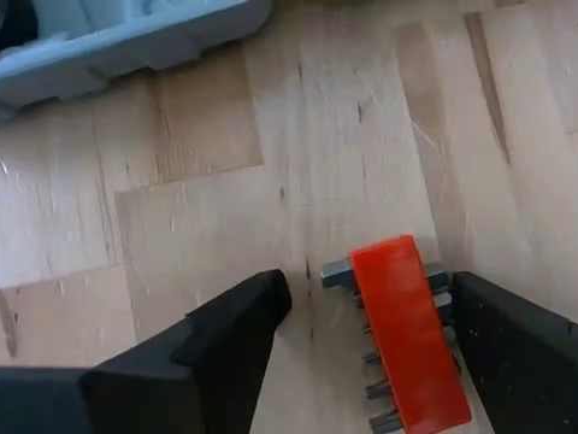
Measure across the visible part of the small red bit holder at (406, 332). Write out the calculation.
Real span ≈ 1.6 cm
Edges: (377, 347), (441, 327)
Apparent span = √((441 − 377)² + (347 − 327)²) = 67 px
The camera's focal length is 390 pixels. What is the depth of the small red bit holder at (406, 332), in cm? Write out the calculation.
Distance = focal length × real span / apparent span = 390 × 1.6 / 67 = 9.3 cm
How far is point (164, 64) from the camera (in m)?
0.10
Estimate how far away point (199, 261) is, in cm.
10.6
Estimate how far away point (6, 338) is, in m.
0.10
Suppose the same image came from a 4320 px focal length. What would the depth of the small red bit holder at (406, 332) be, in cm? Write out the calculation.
Distance = focal length × real span / apparent span = 4320 × 1.6 / 67 = 103.2 cm
